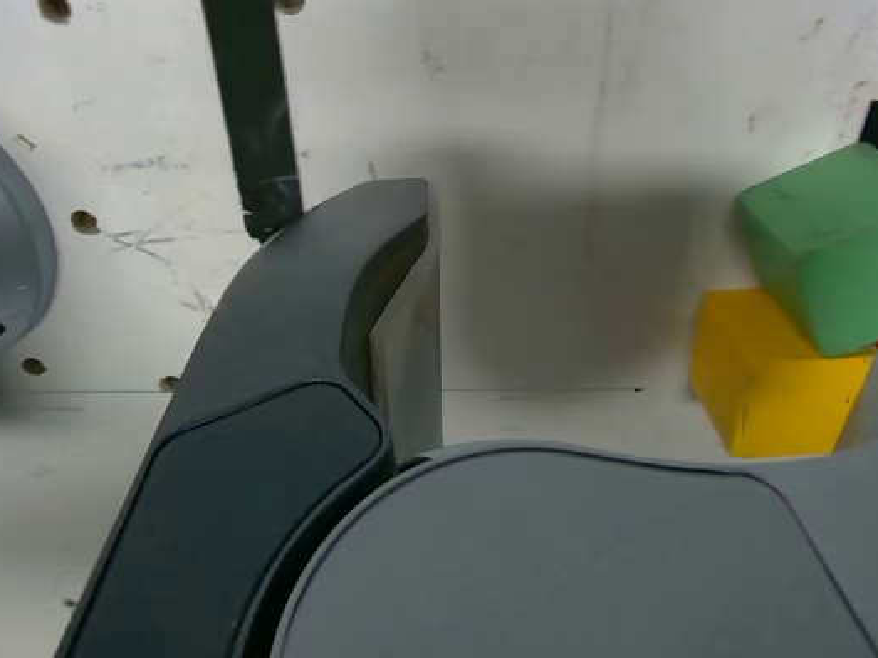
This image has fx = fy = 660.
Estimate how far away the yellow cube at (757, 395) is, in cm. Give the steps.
True span ~ 4.7 cm
Opposite edges: (731, 453), (792, 322)
Span in pixels = sqrt((792 - 731)**2 + (453 - 322)**2) = 145 px
Distance = focal length * true span / span in pixels = 660 * 4.7 / 145 = 21.4 cm
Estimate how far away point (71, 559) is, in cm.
30.4
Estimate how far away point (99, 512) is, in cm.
28.6
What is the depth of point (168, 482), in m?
0.067
